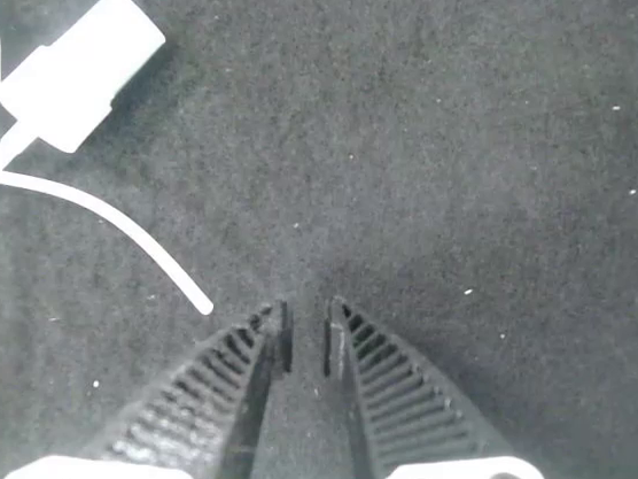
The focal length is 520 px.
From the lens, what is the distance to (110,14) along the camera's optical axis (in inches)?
5.69

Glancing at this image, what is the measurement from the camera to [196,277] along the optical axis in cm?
14.9

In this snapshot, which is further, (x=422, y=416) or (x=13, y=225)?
(x=13, y=225)

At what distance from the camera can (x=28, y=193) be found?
0.157 metres

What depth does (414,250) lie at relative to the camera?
14.2cm

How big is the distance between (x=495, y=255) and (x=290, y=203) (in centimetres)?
5.9

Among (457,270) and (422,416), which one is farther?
(457,270)

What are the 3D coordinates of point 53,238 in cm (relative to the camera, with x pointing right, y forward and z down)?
(-7.8, 15.6, 0.0)

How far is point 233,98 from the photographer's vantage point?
0.152 metres

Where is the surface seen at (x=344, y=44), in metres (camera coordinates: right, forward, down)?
(0.007, 0.149, -0.056)

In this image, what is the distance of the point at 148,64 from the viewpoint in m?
0.156

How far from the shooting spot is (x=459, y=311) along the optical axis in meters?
0.140

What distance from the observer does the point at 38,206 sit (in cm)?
15.7

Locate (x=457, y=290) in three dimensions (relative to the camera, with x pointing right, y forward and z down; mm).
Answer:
(38, 140, 14)

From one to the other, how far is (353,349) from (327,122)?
0.069 metres

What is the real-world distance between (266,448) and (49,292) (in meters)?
0.077

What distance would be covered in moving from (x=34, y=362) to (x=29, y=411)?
0.014m

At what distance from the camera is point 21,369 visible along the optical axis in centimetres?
15.3

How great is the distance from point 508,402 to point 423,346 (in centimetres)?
2.7

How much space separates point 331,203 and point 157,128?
0.183 feet

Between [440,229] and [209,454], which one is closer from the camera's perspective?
[209,454]
